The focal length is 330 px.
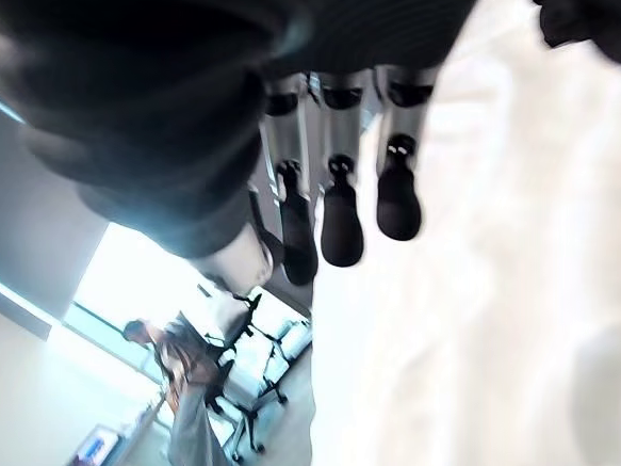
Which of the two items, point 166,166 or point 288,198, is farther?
point 288,198

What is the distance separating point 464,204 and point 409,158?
236mm

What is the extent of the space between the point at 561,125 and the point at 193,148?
1.090 feet

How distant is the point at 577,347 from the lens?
0.184 m

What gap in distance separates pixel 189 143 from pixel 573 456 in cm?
22.0

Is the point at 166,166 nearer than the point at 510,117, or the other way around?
the point at 166,166

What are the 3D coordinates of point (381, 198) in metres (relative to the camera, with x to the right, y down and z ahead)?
(0.028, -0.013, 0.138)

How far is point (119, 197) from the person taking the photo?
0.223ft

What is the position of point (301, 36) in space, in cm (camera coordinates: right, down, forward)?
(-0.2, -3.5, 6.3)

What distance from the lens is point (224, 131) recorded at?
6.4 cm

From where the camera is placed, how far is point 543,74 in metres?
0.349

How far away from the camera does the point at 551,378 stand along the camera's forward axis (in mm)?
188

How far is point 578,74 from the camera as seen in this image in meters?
0.312

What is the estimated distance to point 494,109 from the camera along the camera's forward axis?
385 mm

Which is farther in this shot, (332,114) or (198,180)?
(332,114)

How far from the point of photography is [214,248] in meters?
0.109

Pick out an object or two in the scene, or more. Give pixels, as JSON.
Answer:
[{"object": "bright window", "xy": [127, 273]}]

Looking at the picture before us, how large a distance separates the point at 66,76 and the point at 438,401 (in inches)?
10.57
